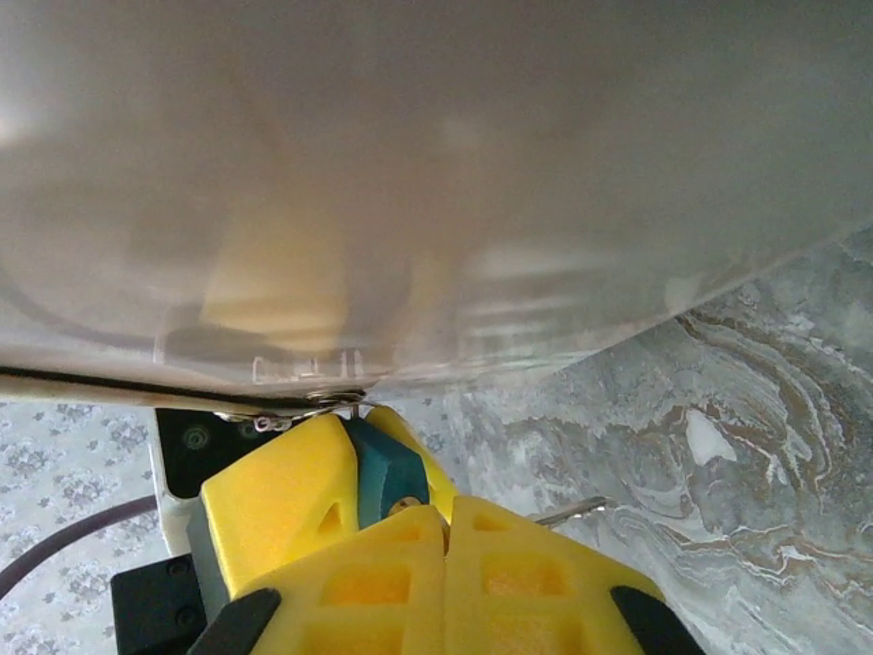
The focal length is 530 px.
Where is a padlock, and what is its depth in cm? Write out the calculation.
Pixel: (385, 464)
Opposite edges: (359, 472), (422, 462)
Apparent span = √((422 − 359)² + (472 − 462)²) = 64 px
Actual span ≈ 1.3 cm
Distance = focal length × actual span / apparent span = 530 × 1.3 / 64 = 10.8 cm
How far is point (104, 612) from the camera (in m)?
0.656
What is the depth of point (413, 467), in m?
0.104
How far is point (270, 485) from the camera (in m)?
0.108
